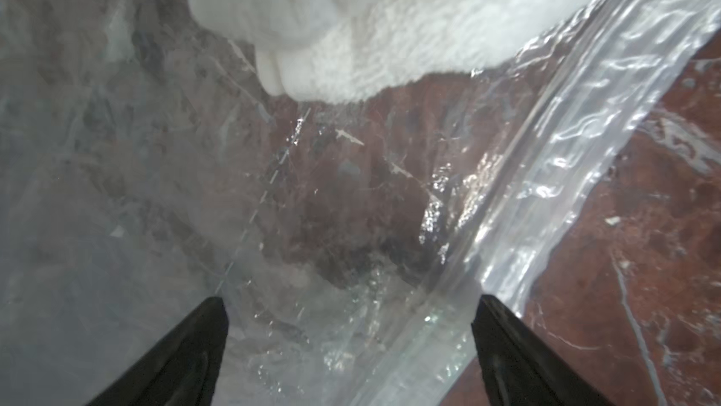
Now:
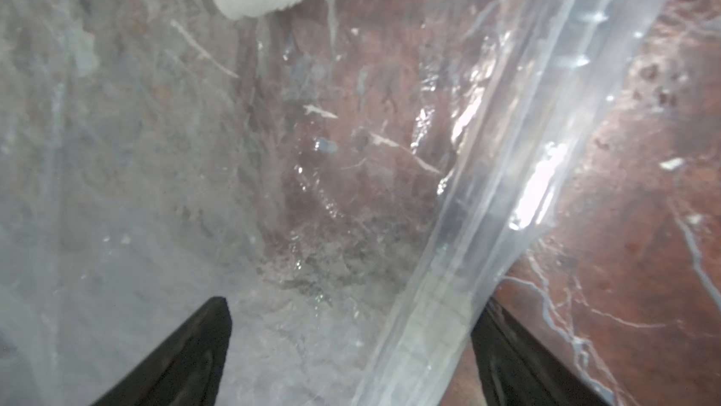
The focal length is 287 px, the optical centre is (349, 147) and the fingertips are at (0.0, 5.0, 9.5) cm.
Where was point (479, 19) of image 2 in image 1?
[491, 88]
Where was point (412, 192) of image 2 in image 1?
[422, 219]
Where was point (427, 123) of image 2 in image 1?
[443, 165]
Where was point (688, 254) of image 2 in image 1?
[618, 291]
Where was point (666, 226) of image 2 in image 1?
[606, 268]
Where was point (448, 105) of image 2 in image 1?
[461, 152]
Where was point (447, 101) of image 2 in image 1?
[461, 149]
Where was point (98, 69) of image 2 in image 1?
[131, 58]
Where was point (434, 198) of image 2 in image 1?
[440, 227]
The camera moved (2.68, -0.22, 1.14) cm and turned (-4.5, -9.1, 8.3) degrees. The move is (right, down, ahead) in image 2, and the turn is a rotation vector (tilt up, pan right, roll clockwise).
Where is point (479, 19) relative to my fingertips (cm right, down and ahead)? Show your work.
Same point in image 1: (491, 88)
Lens distortion: small
With the camera's turn undone = (491, 88) rotated by (4.5, 9.1, -8.3) degrees = (544, 31)
Parallax in x = 544 - 479 = 65 px
Pixels from centre = 544 - 349 = 195 px
Depth = (focal length * move right - pixels from centre * move ahead) / parallax = (287 * 2.68 - 195 * 1.14) / 65 = (769.16 - 222.3) / 65 = 546.86 / 65 = 8.4 cm
Right of the camera ~ 3.8 cm
Down from the camera ~ -3.5 cm
Offset = (right, down, depth) - fingertips = (3.8, -3.5, 8.4) - (0.0, 5.0, 9.5) = (3.8, -8.5, -1.1) cm
Between the fingers? no
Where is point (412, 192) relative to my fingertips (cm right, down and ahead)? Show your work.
Same point in image 1: (422, 219)
Lens distortion: small
With the camera's turn undone = (422, 219) rotated by (4.5, 9.1, -8.3) degrees = (480, 184)
Parallax in x = 480 - 412 = 68 px
Pixels from centre = 480 - 349 = 131 px
Depth = (focal length * move right - pixels from centre * move ahead) / parallax = (287 * 2.68 - 131 * 1.14) / 68 = (769.16 - 149.34) / 68 = 619.82 / 68 = 9.1 cm
Right of the camera = (x - centre x) * depth / focal length = (412 - 349) * 9.1 / 287 = 2.0 cm
Down from the camera = (y - centre y) * depth / focal length = (192 - 147) * 9.1 / 287 = 1.4 cm
Offset = (right, down, depth) - fingertips = (2.0, 1.4, 9.1) - (0.0, 5.0, 9.5) = (2.0, -3.6, -0.4) cm
Between the fingers? no
